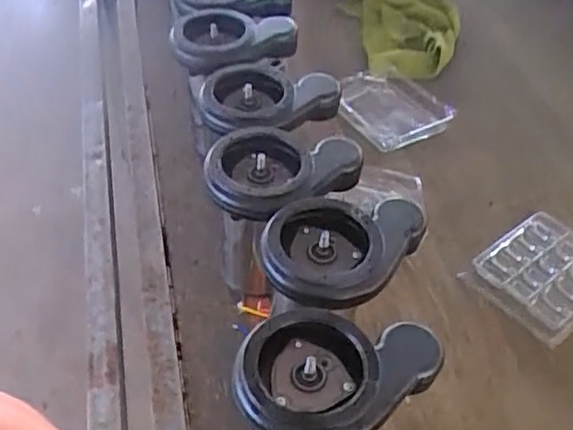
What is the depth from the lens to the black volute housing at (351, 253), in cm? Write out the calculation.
Opposite edges: (257, 244), (418, 247)
Physical size across the view ≈ 15.3 cm
Size in pixels = √((418 - 257)² + (247 - 244)²) = 161 px
Focal length ≈ 620 px
Distance = focal length · physical size / size in pixels = 620 · 15.3 / 161 = 58.9 cm
